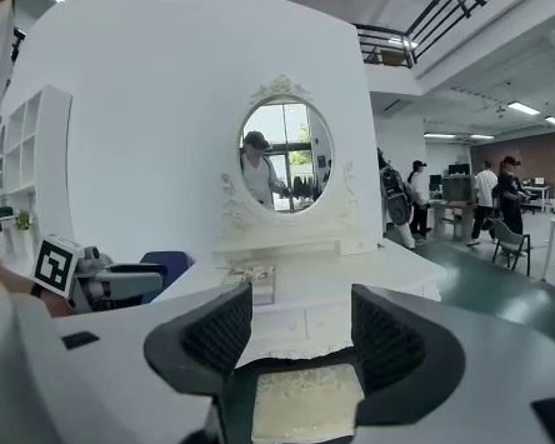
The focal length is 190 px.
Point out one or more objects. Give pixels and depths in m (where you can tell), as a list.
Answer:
- stool (306,403)
- table (306,289): 0.585 m

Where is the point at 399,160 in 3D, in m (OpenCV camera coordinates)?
(2.745, -1.322, 3.577)

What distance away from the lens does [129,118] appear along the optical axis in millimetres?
829

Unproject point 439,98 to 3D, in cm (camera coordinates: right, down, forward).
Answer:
(272.3, -200.8, 207.5)

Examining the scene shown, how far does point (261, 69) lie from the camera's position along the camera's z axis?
2.475ft

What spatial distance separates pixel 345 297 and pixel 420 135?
15.852 feet

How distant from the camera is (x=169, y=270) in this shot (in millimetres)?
894

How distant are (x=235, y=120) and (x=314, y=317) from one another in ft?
2.85

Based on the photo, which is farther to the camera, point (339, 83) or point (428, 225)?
point (428, 225)

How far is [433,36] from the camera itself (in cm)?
152.5

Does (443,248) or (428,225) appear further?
(428,225)

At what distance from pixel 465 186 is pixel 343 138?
3.98 metres

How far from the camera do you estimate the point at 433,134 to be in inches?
139.25

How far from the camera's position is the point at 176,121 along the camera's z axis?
0.82 m

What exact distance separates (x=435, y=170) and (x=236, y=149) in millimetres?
5681

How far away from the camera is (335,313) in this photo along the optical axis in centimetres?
53.4

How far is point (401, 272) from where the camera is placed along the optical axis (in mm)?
575
